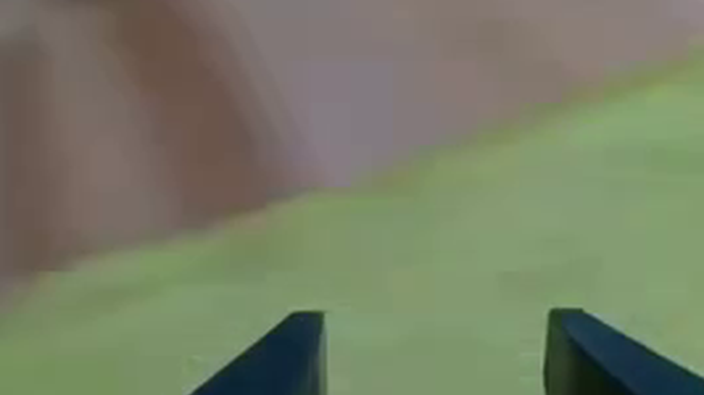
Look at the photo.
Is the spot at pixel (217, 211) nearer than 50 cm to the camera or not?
yes
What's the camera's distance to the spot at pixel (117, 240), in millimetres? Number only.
235
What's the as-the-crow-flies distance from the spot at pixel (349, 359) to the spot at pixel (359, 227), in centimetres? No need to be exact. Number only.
4
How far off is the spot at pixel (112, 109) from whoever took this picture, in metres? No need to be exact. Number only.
0.28
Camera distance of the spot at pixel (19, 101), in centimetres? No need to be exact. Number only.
29
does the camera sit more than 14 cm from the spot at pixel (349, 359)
yes
